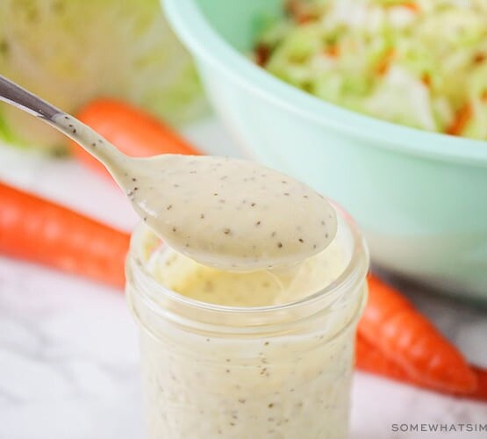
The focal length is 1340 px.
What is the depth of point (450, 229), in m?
0.431
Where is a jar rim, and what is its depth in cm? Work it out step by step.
Position in the image: (178, 298)
Opposite edges: (138, 284), (368, 269)
Size in pixels = √((368 − 138)² + (284 − 269)²) = 230 px
Physical size ≈ 6.5 cm
Depth = focal length × physical size / size in pixels = 1340 × 6.5 / 230 = 37.9 cm
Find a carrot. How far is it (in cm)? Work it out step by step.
Position in the image: (128, 132)
Opposite edges: (76, 116), (200, 153)
Size in pixels = √((200 − 76)² + (153 − 116)²) = 129 px
Physical size ≈ 5.6 cm
Depth = focal length × physical size / size in pixels = 1340 × 5.6 / 129 = 58.2 cm
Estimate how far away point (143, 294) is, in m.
0.377
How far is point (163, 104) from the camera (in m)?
0.628
